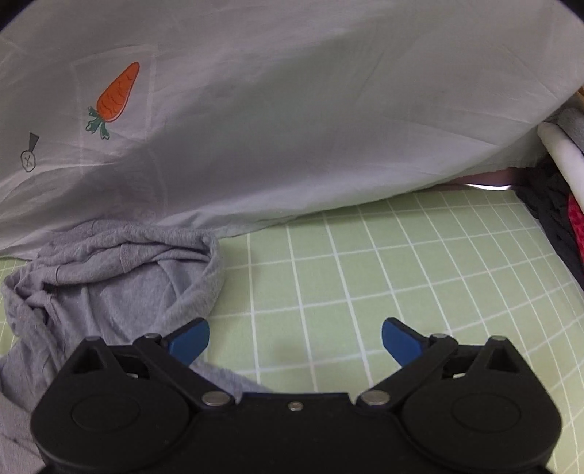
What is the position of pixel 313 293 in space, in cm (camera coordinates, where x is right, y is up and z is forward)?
(1.2, -3.2, 21.8)

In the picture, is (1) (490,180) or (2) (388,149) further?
(1) (490,180)

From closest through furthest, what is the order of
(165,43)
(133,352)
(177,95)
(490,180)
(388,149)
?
(133,352)
(165,43)
(177,95)
(388,149)
(490,180)

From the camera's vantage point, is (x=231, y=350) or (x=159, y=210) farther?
(x=159, y=210)

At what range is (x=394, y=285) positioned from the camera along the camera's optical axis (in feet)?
0.72

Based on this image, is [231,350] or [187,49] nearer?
[187,49]

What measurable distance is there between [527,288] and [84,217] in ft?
1.62

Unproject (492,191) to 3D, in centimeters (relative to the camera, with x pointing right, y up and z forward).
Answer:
(27.7, 8.9, 30.8)

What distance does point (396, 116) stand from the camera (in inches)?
7.50

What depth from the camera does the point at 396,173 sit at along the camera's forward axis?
233 millimetres

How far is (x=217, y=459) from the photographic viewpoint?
0.04 meters

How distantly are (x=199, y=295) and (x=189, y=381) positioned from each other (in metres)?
0.13

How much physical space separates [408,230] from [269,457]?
0.26 meters

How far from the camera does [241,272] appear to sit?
0.759ft

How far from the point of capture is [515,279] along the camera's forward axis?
219 mm

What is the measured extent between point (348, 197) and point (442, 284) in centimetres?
11.9

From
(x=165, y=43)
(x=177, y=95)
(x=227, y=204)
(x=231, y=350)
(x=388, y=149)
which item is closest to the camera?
(x=165, y=43)

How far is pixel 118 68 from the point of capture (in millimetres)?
127

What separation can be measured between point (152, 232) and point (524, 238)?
42.0cm

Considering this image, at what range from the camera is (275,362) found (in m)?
0.18

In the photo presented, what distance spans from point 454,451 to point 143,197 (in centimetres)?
28.3

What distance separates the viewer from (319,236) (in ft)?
0.84

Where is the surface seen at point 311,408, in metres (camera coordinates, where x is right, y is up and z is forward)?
(0.003, -0.035, 0.053)
